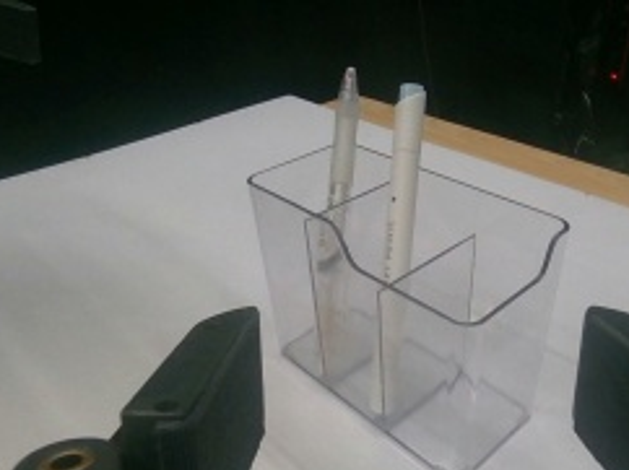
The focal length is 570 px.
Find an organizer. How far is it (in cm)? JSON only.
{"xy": [419, 344], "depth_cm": 20.8}
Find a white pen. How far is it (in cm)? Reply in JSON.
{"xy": [411, 94], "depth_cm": 24.1}
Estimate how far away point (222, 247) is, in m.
0.41
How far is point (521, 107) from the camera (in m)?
1.60
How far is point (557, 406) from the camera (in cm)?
27.1
